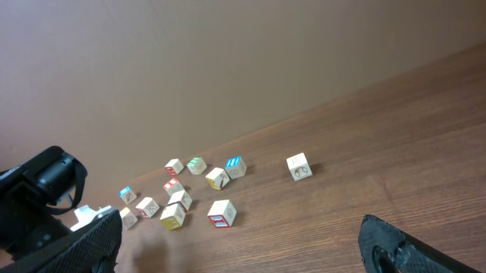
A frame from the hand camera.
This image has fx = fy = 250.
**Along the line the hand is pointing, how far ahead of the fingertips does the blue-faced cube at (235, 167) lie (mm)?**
Looks like 334 millimetres.

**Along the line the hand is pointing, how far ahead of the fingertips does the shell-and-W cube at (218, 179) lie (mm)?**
Looks like 324 millimetres.

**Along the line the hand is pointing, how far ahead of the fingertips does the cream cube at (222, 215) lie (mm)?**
Looks like 211 millimetres.

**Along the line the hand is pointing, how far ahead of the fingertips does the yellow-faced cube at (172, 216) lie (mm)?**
Looks like 255 millimetres.

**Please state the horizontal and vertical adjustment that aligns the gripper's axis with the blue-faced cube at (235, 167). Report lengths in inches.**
The in-plane displacement from the gripper axis to the blue-faced cube at (235, 167) amounts to 0.5 inches left and 7.1 inches down.

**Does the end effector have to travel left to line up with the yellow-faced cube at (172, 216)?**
yep

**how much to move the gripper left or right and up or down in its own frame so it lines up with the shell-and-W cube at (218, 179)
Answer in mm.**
To center the shell-and-W cube at (218, 179) on the tool axis, the gripper moves 45 millimetres left and 201 millimetres down.

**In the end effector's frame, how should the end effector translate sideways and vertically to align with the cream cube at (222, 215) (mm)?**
To line the gripper up with the cream cube at (222, 215) in its own frame, it should move 29 millimetres left and 188 millimetres down.

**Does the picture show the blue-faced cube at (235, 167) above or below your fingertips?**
In the picture, the blue-faced cube at (235, 167) is above the fingertips.

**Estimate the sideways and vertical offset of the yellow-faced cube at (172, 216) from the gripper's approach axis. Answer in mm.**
The gripper should go 119 millimetres left and 231 millimetres down.

